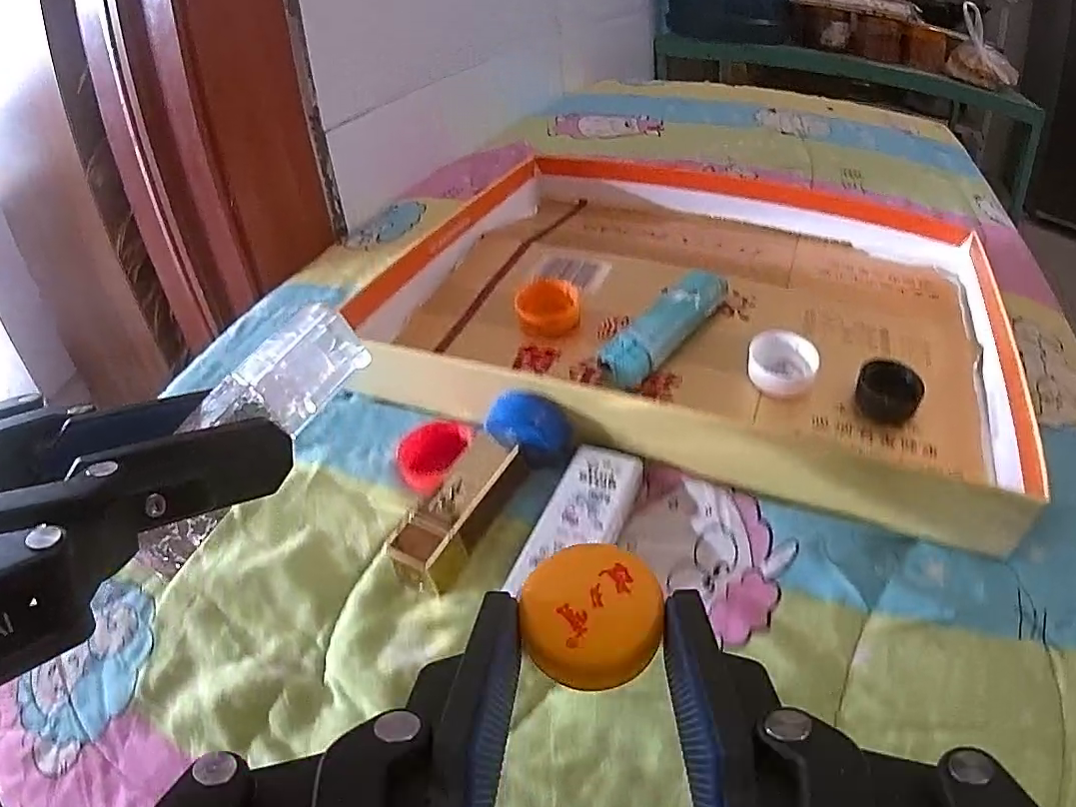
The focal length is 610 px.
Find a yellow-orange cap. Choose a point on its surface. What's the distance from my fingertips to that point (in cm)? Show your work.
Where the fingertips would meet: at (599, 618), depth ≈ 12.9 cm
Yellow-orange cap: at (587, 606), depth ≈ 11.8 cm
Forward = object depth - fingertip depth = 11.8 - 12.9 = -1.1 cm
Right of the fingertips ≈ -0.2 cm
Down from the fingertips ≈ -0.6 cm
Straight-line distance = √(forward² + right² + down²) = √((-1.1)² + (-0.2)² + (-0.6)²) = 1.3 cm
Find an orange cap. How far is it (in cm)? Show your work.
Position in the image: (548, 304)
Edges: (515, 307), (579, 307)
Apparent span = 579 - 515 = 64 px
Physical span ≈ 3.2 cm
Depth = focal length × physical span / apparent span = 610 × 3.2 / 64 = 30.5 cm
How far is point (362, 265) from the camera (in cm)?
35.8
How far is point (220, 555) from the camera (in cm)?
20.5
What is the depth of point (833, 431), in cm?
23.7
